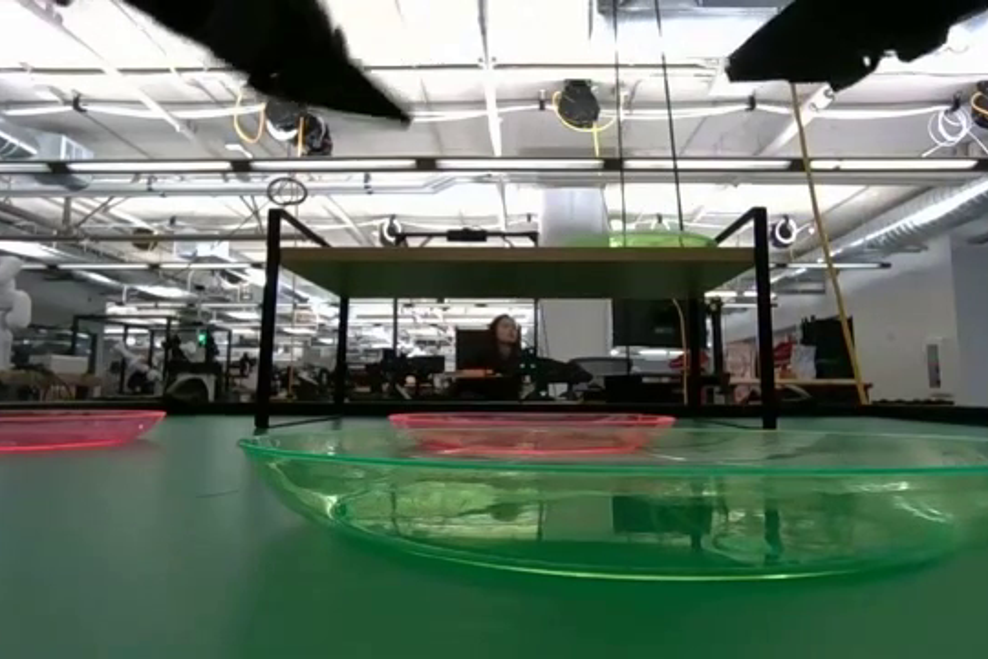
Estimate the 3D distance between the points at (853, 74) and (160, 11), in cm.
38.5
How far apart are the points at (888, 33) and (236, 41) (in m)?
0.30
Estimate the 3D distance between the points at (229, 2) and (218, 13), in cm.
0.7
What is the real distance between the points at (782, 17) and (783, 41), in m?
0.01
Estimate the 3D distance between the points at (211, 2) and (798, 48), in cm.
27.6
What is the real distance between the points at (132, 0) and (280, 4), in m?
0.10
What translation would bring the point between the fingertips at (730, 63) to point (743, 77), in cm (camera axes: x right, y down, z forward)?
1.0, 0.4, 1.0
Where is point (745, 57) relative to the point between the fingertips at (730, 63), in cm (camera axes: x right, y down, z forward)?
0.2, 0.4, -1.5
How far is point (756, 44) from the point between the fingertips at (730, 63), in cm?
2.0
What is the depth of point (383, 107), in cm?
36.1
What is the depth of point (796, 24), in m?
0.28
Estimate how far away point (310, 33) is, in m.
0.33
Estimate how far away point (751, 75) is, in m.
0.32
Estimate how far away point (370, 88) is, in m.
0.35
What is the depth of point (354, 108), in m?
0.36
